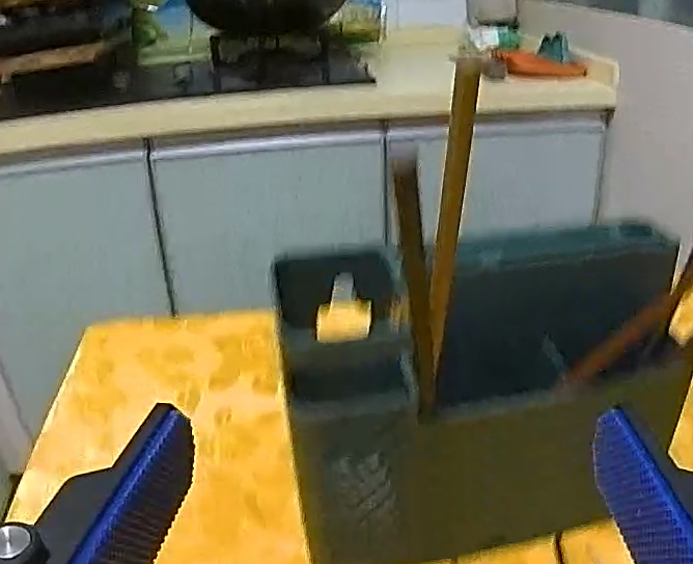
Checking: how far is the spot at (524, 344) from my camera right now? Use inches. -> approximately 12.5 in
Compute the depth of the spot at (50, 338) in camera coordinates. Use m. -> approximately 1.048 m
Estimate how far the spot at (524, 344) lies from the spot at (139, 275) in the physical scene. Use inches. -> approximately 32.3 in
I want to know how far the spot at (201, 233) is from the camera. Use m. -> approximately 0.993 m
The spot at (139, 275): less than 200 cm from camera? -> yes
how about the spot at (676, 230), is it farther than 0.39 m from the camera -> yes
